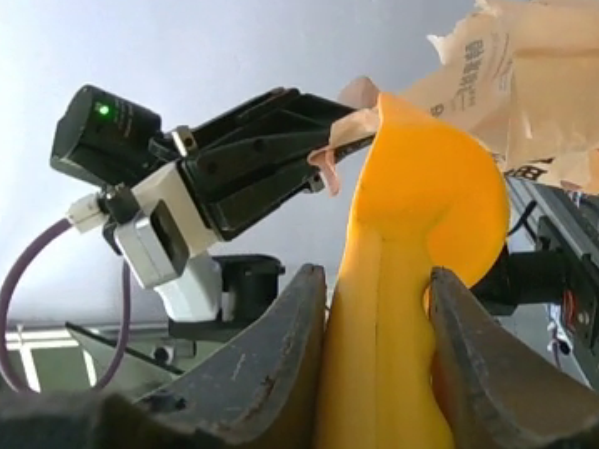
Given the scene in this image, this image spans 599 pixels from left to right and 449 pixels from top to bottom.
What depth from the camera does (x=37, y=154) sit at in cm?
105.1

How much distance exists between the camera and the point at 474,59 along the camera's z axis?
308mm

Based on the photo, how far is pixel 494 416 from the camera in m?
0.065

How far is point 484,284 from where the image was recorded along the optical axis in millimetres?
711

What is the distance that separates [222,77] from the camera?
974 millimetres

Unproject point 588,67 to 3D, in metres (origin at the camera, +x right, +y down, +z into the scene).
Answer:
(0.132, -0.072, 0.281)

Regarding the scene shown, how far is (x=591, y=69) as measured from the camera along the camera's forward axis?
282mm

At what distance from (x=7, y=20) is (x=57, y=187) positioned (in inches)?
10.11

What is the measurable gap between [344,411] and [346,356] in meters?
0.014

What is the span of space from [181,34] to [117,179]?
1.746 feet

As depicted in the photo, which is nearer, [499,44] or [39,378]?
[499,44]

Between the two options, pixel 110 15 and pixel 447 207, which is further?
pixel 110 15

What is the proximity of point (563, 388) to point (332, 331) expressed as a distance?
0.188 feet

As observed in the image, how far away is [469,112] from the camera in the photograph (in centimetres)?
31.9

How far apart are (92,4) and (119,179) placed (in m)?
0.562

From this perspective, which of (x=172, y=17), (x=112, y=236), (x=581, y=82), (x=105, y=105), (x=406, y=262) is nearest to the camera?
(x=406, y=262)

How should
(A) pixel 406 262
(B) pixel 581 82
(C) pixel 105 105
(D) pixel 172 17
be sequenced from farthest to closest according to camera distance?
(D) pixel 172 17 > (C) pixel 105 105 > (B) pixel 581 82 > (A) pixel 406 262

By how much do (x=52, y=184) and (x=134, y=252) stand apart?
74.0cm

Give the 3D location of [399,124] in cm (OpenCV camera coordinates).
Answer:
(3.0, -3.0, 19.3)

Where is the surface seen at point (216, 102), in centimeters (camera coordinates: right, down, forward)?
(-12.2, -18.2, 99.3)

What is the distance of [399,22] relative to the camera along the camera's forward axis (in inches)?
36.00

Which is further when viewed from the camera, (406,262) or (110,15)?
(110,15)

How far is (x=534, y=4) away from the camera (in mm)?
287
